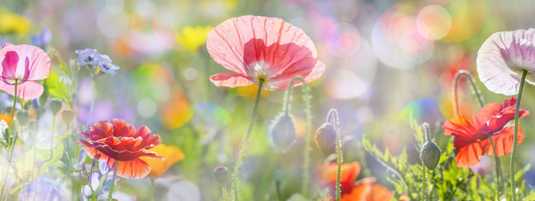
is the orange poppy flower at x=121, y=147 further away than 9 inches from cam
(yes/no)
Yes.

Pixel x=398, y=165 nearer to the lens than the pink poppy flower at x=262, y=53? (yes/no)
No.

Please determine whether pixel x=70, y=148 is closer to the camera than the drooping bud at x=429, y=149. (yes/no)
No.

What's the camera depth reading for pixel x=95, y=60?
18.3 inches.

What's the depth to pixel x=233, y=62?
17.4 inches.

